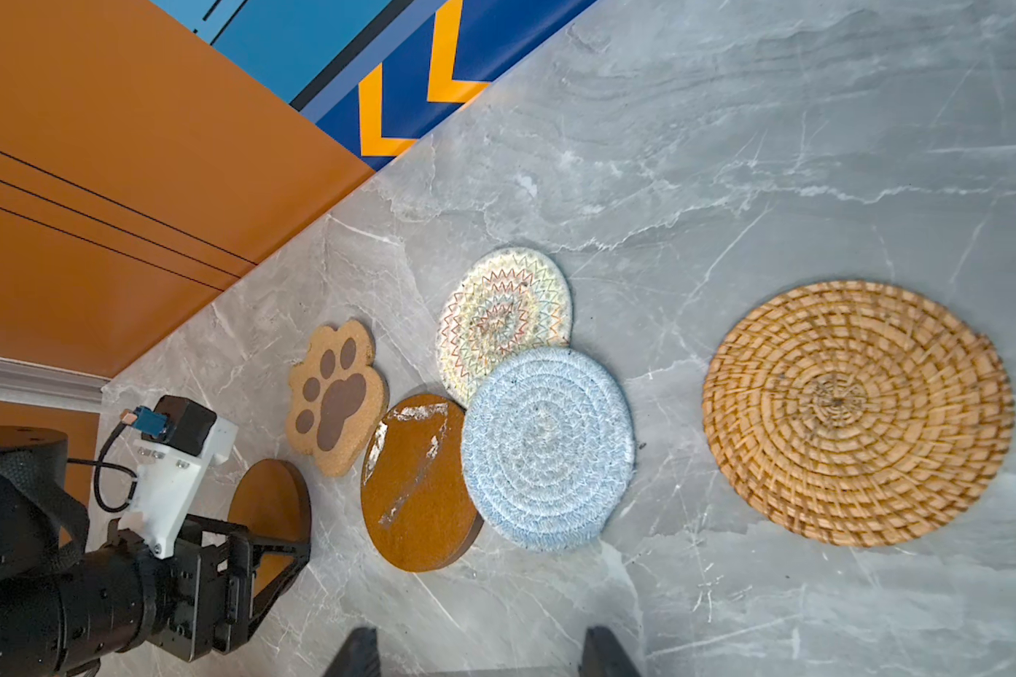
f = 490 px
Prompt: Work out how far the cream woven round at pixel (856,390) is from the camera's viewpoint. [mm] Just the number.
Response: 209

Prompt: Any idea how wide the blue-grey coaster is (mm)? Just the number.
Response: 104

Prompt: the depth at the brown disc at pixel (419,508) (mm)? Just the number.
Response: 325

Prompt: In this picture, how far from the camera is the blue-grey coaster (mm)? Just the number.
Response: 282

Prompt: How much distance lies between the cream woven round at pixel (856,390) and the blue-grey coaster at pixel (550,435), point to point (mm)? Just the number.
Response: 144

